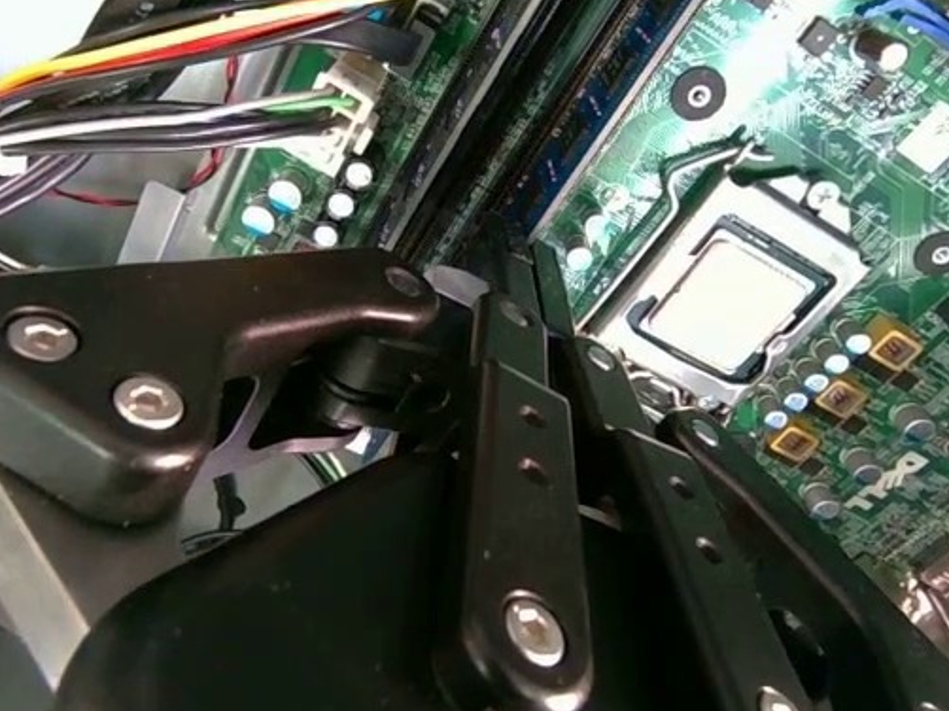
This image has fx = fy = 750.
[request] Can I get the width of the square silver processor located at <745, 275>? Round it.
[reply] approx. 6cm
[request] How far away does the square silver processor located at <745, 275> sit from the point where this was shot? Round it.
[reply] approx. 18cm
